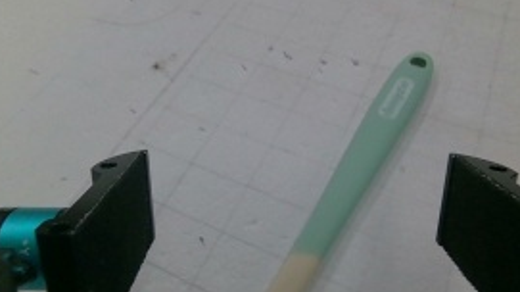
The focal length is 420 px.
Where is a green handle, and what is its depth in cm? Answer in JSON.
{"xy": [400, 97], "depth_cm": 17.3}
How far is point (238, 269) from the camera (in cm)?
13.2
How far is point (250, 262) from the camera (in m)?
0.13
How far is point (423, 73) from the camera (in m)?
0.18
